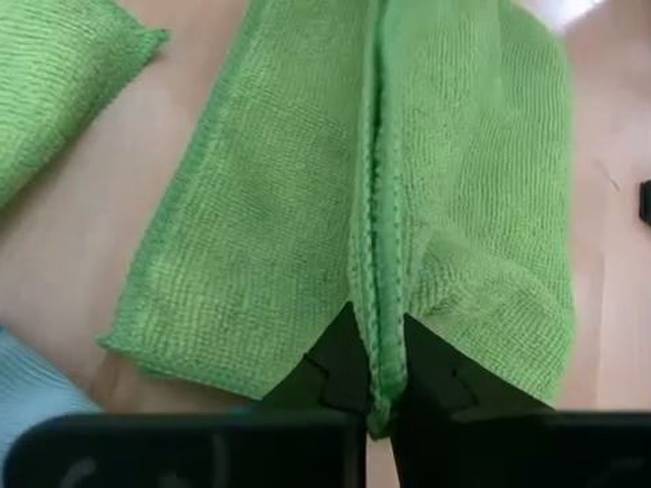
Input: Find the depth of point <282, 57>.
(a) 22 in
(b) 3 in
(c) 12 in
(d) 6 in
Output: d
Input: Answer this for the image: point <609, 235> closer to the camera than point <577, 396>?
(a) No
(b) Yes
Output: a
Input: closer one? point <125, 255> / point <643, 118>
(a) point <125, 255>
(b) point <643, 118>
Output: a
